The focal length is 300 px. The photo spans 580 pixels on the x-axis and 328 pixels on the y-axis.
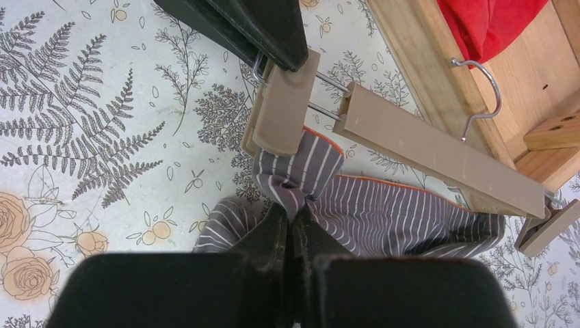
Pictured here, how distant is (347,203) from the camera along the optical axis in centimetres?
24.4

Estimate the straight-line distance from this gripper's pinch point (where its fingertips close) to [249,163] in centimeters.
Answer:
9.2

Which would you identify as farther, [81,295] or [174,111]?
[174,111]

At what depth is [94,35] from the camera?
205 millimetres

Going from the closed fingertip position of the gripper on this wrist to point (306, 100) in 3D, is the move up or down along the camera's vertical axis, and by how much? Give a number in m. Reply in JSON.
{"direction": "up", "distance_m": 0.049}

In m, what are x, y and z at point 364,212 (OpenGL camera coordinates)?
(0.060, -0.038, -0.249)

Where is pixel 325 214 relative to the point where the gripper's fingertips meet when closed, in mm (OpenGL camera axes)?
(27, -19, -81)

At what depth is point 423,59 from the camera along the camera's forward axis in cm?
24.6

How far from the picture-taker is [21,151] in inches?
7.50

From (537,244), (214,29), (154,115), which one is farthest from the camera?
(537,244)

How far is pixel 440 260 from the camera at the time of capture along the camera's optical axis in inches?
1.31

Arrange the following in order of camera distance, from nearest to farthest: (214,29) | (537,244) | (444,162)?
(214,29)
(444,162)
(537,244)

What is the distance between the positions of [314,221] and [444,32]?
205 millimetres

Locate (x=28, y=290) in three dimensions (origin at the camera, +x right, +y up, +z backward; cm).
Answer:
(-16.9, -7.8, -18.8)

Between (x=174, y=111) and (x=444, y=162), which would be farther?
(x=174, y=111)

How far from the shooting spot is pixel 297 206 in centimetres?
12.3

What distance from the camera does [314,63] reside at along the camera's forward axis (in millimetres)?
143

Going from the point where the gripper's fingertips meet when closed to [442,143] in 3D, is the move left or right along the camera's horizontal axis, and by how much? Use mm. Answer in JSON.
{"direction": "right", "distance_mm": 93}

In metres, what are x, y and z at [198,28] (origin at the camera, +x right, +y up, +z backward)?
(-0.048, 0.071, -0.151)

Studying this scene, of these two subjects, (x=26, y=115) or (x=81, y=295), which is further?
(x=26, y=115)

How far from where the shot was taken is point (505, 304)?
31 millimetres

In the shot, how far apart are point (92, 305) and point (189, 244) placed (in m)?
0.200

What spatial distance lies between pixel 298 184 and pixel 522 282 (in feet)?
1.032

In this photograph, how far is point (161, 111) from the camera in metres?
0.216

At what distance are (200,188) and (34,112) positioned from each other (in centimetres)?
11.8

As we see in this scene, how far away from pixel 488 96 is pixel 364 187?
0.569ft

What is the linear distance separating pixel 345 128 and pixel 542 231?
200 mm
